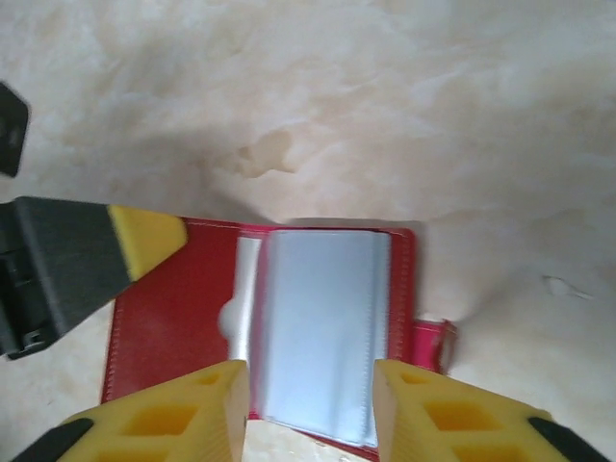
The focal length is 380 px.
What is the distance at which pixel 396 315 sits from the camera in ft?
0.55

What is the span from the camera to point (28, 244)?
149mm

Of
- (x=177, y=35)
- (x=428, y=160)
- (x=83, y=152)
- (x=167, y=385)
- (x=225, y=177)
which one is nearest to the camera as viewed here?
(x=167, y=385)

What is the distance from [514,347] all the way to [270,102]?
179 mm

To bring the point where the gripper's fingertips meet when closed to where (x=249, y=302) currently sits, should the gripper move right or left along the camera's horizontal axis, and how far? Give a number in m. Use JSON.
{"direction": "left", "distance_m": 0.031}

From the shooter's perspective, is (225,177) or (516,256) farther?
(225,177)

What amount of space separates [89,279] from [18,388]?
0.29 m

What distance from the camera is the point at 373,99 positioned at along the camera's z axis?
19.1 cm

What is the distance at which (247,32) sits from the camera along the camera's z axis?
0.24 metres

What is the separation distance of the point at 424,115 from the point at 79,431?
0.17m

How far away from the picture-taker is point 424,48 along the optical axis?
180 mm

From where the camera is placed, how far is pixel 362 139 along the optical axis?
0.632ft

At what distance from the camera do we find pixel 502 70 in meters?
0.16

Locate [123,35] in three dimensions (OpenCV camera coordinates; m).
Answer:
(-0.153, -0.166, 0.311)

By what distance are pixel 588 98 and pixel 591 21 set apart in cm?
3.1

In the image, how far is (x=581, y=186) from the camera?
0.471 feet

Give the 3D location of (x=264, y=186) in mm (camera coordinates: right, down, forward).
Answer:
(-26, -29, 222)

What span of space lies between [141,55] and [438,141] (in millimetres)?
249

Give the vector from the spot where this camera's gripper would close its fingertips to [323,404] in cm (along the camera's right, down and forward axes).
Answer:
(0.7, 4.3, 8.1)

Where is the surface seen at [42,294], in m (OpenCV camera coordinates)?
(-0.107, 0.024, 0.150)

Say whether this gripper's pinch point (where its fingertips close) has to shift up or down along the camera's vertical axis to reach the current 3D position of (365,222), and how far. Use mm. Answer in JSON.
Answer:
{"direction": "up", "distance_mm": 41}

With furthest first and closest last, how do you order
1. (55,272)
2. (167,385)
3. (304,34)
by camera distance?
(304,34) → (55,272) → (167,385)

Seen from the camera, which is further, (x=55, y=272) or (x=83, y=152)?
(x=83, y=152)

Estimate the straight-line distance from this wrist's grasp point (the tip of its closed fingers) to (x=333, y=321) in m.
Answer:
0.09

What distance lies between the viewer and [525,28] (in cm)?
15.8

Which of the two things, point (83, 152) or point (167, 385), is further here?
point (83, 152)

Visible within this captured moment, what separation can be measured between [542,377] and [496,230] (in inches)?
2.34
